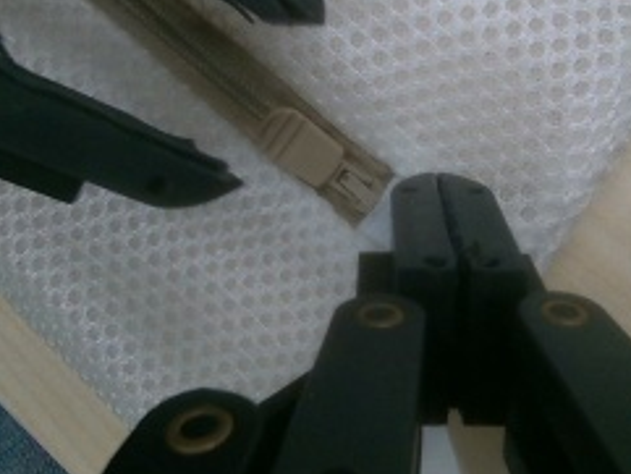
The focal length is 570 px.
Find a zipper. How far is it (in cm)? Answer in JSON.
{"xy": [244, 90], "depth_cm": 11.8}
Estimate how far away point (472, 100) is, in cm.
11.0
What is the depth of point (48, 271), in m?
0.125
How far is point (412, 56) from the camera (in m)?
0.113
